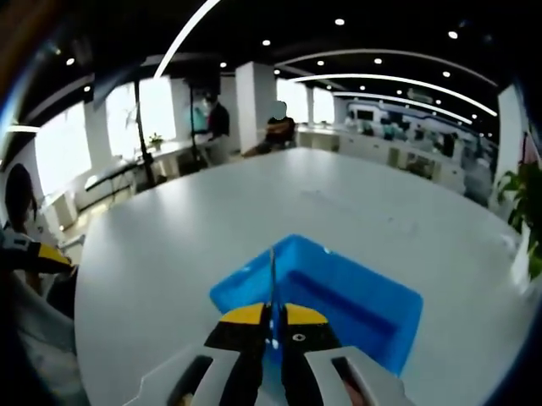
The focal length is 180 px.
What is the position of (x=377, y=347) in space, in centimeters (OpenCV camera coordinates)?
(10.6, 13.5, 12.2)

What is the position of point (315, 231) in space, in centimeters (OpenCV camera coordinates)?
(7.4, 2.8, 30.9)

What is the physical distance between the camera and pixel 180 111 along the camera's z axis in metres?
3.15

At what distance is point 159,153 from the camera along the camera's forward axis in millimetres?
1731

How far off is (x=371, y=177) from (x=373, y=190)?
142 mm

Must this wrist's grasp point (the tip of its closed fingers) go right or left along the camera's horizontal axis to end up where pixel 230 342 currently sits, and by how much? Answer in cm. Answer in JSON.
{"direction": "left", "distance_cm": 2.1}

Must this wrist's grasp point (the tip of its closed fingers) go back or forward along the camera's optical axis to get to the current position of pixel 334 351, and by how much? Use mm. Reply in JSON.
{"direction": "back", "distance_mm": 74}

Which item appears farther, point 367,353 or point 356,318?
point 356,318

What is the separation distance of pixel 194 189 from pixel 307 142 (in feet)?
9.63

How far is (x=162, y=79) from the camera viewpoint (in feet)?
8.06

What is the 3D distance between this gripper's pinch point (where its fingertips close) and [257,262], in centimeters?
5.9

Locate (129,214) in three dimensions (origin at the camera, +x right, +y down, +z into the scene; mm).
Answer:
(-408, -2, 391)

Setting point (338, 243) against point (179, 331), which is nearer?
point (179, 331)

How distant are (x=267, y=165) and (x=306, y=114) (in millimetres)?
4934

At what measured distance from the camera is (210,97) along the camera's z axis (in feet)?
4.95

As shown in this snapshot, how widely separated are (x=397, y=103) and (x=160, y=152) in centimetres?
550.4

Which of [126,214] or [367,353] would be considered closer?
[367,353]

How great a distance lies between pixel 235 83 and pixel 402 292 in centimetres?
484.1

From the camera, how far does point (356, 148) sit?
2169 millimetres

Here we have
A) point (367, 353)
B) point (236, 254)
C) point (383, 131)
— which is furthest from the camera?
point (383, 131)

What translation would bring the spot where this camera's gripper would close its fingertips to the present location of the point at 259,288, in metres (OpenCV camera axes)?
(-0.019, 0.020, 0.063)

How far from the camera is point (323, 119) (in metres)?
4.77

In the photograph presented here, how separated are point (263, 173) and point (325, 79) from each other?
5.10 metres

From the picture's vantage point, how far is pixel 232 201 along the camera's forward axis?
424 mm

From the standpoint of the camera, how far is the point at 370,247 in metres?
0.26

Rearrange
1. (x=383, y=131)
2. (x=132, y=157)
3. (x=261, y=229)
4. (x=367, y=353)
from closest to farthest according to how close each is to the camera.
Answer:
(x=367, y=353) → (x=261, y=229) → (x=132, y=157) → (x=383, y=131)

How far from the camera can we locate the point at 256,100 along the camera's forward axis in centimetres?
308.5
